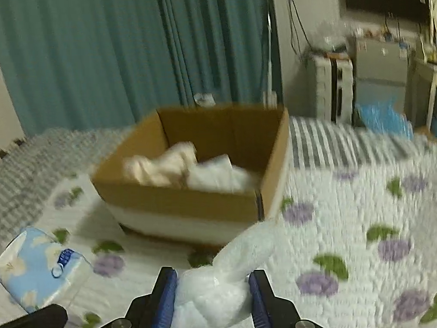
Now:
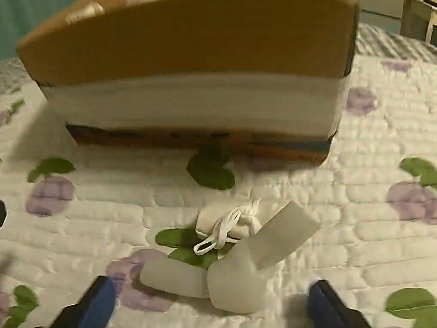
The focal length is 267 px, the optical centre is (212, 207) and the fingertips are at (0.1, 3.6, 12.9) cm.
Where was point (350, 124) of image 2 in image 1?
[289, 232]
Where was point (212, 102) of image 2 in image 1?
[200, 231]
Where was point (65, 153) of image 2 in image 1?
[117, 239]
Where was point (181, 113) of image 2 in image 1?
[185, 233]
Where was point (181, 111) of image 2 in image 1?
[185, 232]
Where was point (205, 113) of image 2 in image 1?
[198, 235]
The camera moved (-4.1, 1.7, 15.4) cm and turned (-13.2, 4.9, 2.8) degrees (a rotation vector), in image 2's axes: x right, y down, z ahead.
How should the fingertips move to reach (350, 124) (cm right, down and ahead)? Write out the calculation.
Match in image 1: (289, 232)
Lens distortion: too large to triangulate
Depth: about 18.8 cm
Right of the camera: about 11.3 cm
Down from the camera: about -6.7 cm
From the fingertips = (right, down, depth) - fingertips = (11.3, -6.7, 18.8) - (0.1, 3.6, 12.9) = (11.2, -10.3, 5.9) cm
Between the fingers? no
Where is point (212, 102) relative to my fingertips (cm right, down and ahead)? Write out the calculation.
Match in image 1: (200, 231)
Lens distortion: too large to triangulate
Depth: about 14.1 cm
Right of the camera: about 0.0 cm
Down from the camera: about -5.9 cm
From the fingertips = (right, down, depth) - fingertips = (0.0, -5.9, 14.1) - (0.1, 3.6, 12.9) = (-0.1, -9.5, 1.2) cm
Between the fingers? no
